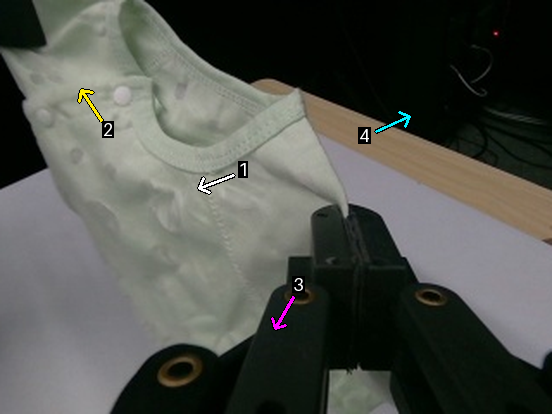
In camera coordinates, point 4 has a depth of 139.1 cm.
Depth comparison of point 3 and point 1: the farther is point 1.
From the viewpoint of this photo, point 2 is 18.4 cm away.
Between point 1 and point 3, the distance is 9.7 cm.
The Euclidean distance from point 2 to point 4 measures 138.0 cm.
